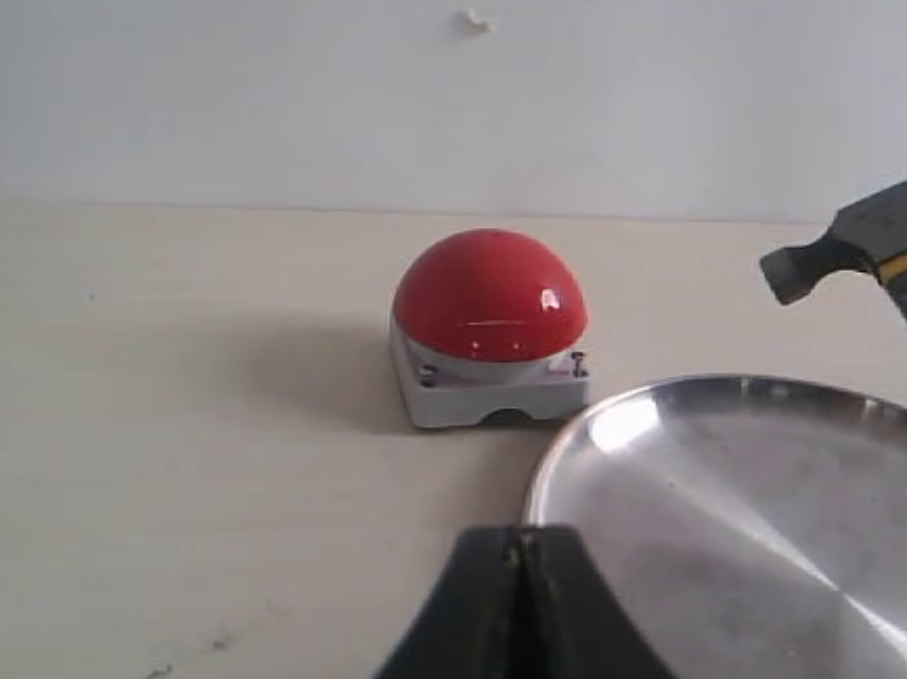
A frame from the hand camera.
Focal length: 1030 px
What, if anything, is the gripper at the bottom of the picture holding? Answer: The gripper does not appear to be holding anything.
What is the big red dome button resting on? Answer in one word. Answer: Table
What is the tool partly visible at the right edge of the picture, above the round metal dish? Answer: A hammer
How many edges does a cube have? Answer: Twelve edges
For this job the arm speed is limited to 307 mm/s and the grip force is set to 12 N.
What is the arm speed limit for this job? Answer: The arm speed is limited to 307 mm/s.
the red button seen at (489, 296), width Answer: Something like 0.094 m.
